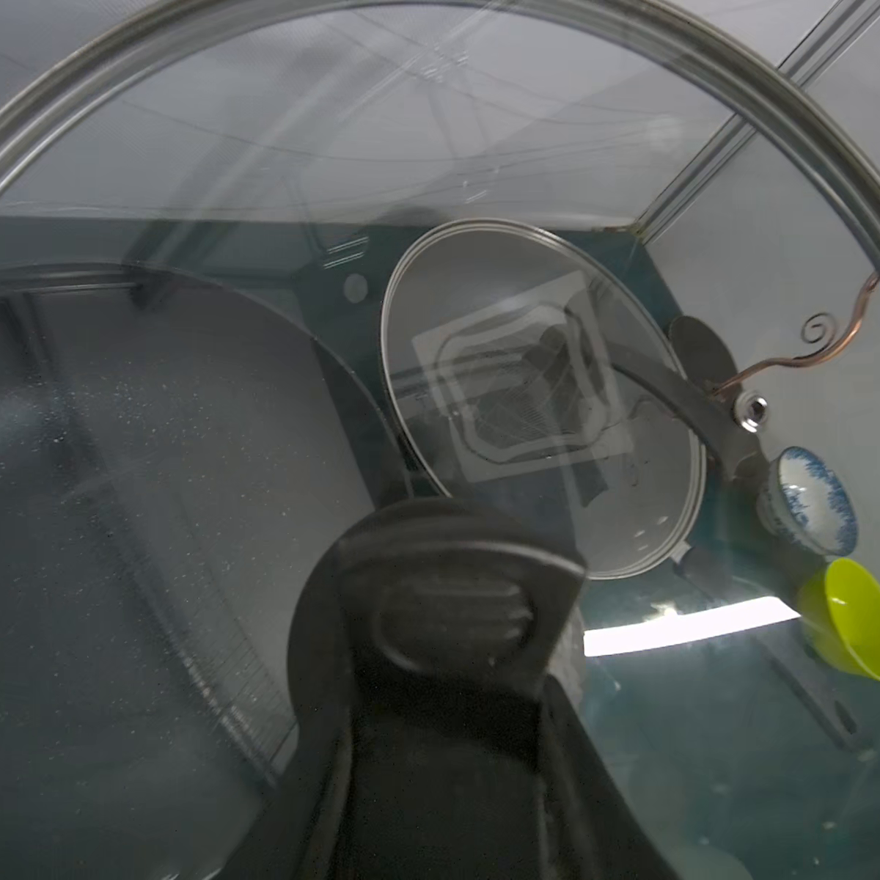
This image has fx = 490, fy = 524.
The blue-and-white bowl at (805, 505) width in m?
around 0.112 m
